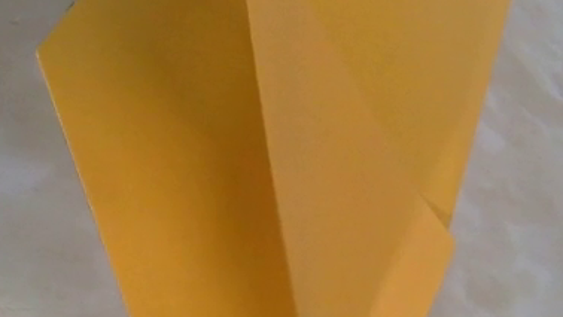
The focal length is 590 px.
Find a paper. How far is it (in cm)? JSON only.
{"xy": [268, 73], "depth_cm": 13.5}
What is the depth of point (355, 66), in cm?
14.4
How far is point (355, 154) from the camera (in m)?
0.134
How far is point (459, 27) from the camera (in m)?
0.163
